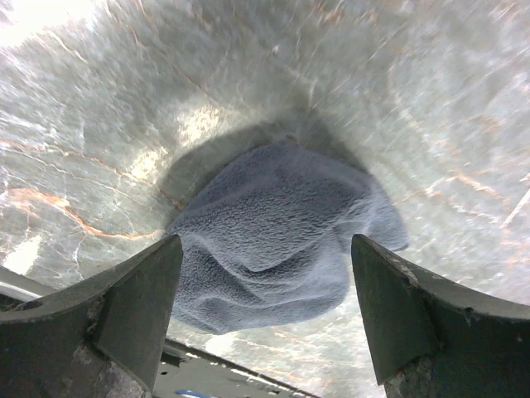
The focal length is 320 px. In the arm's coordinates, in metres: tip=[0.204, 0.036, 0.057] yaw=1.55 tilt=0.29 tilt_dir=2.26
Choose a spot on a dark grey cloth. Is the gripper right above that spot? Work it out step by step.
Dark grey cloth: at (282, 236)
Going straight down, the gripper lands at: (258, 219)
Offset right in the picture ≈ 0.011 m
Offset up in the picture ≈ -0.010 m
Picture right, in the arm's axes = (cos(yaw), sin(yaw)) = (cos(1.55), sin(1.55)) = (0.021, 1.000)
Picture up, in the arm's axes = (-sin(yaw), cos(yaw)) = (-1.000, 0.021)
Move = offset right * picture right + offset up * picture up = 0.011 * (0.021, 1.000) + (-0.010) * (-1.000, 0.021) = (0.010, 0.011) m
New position = tip + move = (0.204, 0.036) + (0.010, 0.011) = (0.214, 0.047) m
Distance to move = sqrt(0.010^2 + 0.011^2) = 0.015 m
Lined up (within 0.02 m)? 0.015 < 0.02, so yes
